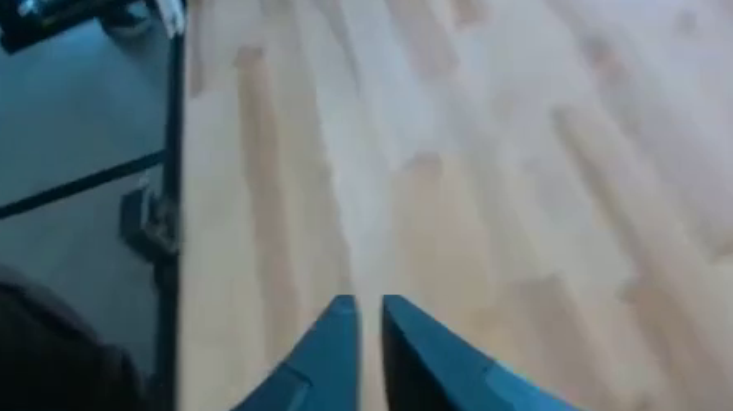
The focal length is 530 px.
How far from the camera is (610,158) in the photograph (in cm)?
39.8

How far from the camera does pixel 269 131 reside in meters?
0.502

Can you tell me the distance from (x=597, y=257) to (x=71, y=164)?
1985 mm

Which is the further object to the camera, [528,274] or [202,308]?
[202,308]

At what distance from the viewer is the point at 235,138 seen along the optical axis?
51.0 cm

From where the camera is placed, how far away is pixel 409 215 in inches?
16.20

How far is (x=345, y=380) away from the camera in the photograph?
0.226 feet

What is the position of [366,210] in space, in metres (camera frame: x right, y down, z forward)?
(-0.001, 0.004, 0.423)

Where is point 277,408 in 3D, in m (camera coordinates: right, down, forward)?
(-0.010, 0.024, 0.060)

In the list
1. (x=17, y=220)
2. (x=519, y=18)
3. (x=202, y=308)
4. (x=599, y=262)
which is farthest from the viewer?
(x=17, y=220)

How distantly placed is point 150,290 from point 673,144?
1.410 ft

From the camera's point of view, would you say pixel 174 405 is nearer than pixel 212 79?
Yes

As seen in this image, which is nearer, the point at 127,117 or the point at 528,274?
the point at 528,274

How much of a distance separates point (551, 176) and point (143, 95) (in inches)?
76.89

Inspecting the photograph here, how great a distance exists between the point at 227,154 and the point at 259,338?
194mm

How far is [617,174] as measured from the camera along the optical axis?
1.273 feet

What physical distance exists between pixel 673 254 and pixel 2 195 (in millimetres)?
2208

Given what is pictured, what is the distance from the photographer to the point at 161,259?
1.400 ft

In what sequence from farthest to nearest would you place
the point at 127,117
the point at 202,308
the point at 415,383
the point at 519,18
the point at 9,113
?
the point at 9,113 > the point at 127,117 > the point at 519,18 > the point at 202,308 > the point at 415,383

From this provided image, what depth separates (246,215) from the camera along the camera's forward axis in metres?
0.451

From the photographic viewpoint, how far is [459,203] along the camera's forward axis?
40.6 cm

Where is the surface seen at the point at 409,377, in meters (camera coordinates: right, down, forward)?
(0.007, 0.027, 0.084)

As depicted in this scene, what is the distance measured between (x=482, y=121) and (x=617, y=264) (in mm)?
157
